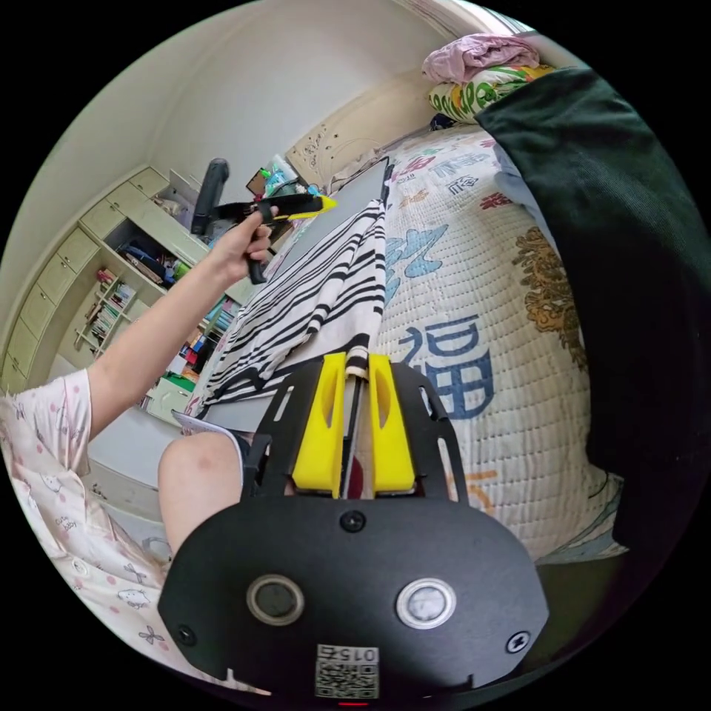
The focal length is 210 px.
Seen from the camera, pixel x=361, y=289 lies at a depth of 28.5 centimetres.
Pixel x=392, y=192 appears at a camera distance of 51.9 centimetres.
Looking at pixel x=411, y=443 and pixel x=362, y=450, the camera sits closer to pixel x=411, y=443.
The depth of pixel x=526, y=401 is 12.9 centimetres.
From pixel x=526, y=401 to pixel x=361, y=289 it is 23.9 centimetres.
